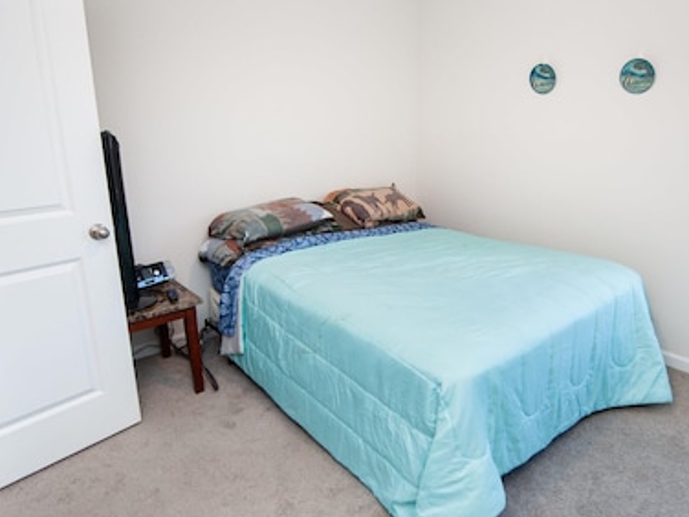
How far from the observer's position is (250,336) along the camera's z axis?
2510 mm

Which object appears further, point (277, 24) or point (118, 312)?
point (277, 24)

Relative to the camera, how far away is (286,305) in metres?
2.17

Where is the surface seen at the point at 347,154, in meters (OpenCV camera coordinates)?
(0.04, -0.76, 3.52)

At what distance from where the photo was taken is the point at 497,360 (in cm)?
155

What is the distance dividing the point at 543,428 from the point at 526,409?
0.19 metres

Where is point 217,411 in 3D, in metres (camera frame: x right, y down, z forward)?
(-0.58, 0.72, 2.42)

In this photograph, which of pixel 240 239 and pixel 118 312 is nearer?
pixel 118 312

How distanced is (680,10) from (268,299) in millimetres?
2458

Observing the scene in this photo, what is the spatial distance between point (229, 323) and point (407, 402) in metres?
1.34

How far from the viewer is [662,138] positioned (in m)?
2.32

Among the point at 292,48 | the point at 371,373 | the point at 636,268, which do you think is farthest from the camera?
the point at 292,48

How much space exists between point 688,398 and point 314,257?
200cm

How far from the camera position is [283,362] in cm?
224

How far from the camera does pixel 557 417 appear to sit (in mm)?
1880

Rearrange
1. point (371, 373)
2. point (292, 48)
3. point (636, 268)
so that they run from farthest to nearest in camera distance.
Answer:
point (292, 48), point (636, 268), point (371, 373)

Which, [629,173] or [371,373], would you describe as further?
[629,173]

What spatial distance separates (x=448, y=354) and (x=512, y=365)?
0.24m

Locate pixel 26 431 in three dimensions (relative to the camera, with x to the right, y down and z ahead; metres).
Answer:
(-1.18, 0.65, 2.04)

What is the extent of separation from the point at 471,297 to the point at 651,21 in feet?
5.81

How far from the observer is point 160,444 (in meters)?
2.20

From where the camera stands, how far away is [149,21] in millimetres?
2617

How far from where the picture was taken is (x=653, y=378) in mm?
2144
